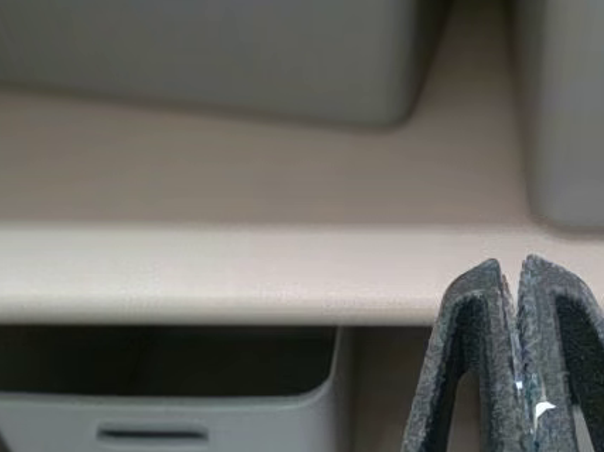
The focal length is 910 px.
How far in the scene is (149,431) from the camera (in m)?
0.666

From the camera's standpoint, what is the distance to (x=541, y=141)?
538mm

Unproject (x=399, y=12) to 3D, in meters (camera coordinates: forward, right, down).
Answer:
(0.604, 0.065, -0.136)

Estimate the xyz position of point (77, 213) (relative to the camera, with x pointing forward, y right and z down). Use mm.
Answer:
(622, -141, -6)

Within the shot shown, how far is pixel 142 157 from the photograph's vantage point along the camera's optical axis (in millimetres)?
663

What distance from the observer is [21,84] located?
0.722 m

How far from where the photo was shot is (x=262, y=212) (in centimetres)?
61.2

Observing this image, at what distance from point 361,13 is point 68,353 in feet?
1.277

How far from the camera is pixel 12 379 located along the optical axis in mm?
695

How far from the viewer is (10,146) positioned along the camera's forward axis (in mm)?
682

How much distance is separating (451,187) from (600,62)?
0.159 m

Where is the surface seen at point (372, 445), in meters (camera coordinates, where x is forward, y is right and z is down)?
(0.890, 0.070, 0.217)

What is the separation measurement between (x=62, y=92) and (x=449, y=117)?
0.284m

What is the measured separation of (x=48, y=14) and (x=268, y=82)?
0.499ft

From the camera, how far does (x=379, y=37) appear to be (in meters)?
0.614

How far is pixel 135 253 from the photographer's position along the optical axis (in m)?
0.590
